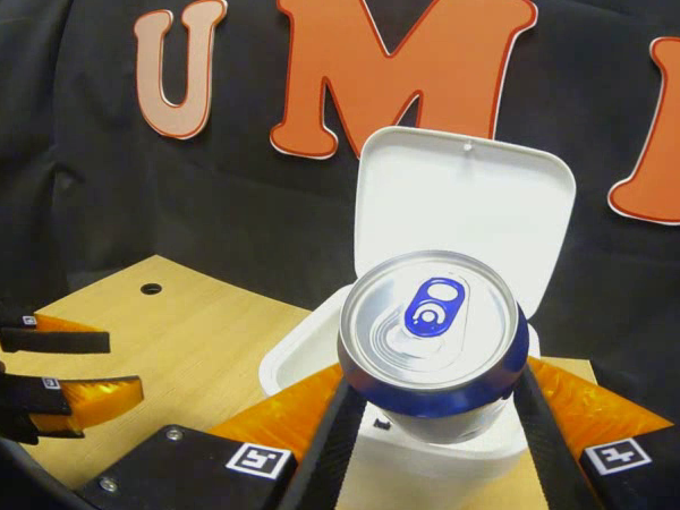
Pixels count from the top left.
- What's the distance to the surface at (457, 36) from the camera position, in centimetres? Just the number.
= 36.4
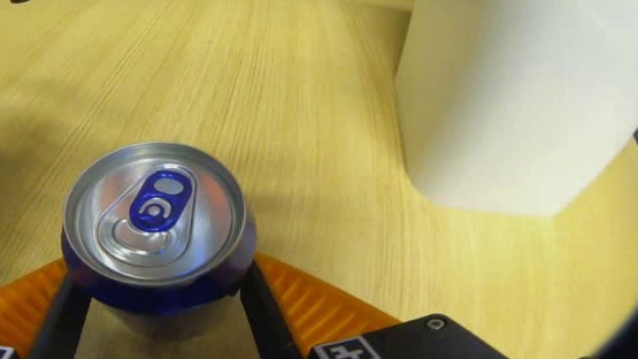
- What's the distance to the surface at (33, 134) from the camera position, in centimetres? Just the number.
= 25.6
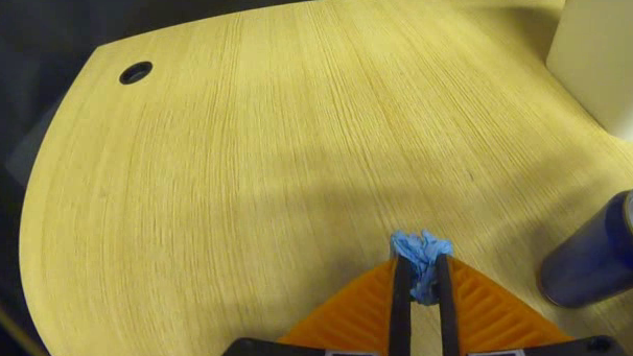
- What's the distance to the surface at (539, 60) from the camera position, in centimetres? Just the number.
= 34.8
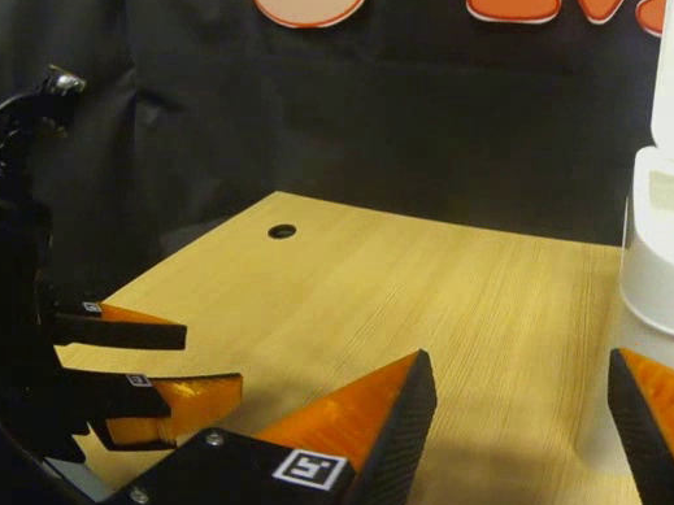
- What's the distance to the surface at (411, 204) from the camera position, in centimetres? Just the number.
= 76.4
